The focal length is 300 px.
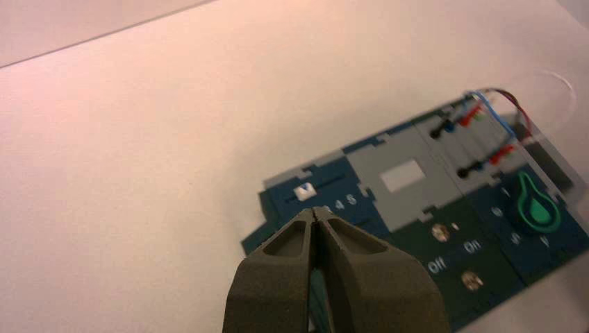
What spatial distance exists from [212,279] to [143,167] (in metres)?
0.187

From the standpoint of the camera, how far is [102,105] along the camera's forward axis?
1.511 ft

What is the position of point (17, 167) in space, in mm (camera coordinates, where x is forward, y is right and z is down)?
(416, -385, -1)

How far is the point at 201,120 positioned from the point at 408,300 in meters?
0.437

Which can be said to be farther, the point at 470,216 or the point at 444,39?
the point at 444,39

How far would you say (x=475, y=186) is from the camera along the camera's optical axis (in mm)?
345

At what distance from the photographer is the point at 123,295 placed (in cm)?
36.4

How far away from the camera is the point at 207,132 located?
45.3 centimetres

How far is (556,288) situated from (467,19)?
477 mm

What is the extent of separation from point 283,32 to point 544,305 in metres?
0.558

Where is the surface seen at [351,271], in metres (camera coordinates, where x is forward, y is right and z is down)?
(0.080, 0.015, 0.028)

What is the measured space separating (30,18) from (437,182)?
2.015 ft

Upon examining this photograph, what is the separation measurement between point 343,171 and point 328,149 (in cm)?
11.0

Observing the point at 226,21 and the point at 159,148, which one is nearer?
the point at 159,148

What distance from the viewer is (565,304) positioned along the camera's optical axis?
1.261 ft

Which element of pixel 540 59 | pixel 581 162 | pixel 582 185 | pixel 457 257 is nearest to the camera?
pixel 457 257

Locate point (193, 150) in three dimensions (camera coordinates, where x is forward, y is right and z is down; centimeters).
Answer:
(44.1, -14.7, -2.5)

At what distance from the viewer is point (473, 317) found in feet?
0.962

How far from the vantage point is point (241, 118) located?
465 mm

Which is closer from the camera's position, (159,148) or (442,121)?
(442,121)

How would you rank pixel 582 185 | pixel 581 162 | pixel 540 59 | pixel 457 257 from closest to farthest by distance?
1. pixel 457 257
2. pixel 582 185
3. pixel 581 162
4. pixel 540 59

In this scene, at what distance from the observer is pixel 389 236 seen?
12.58 inches

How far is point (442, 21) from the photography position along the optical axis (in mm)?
563
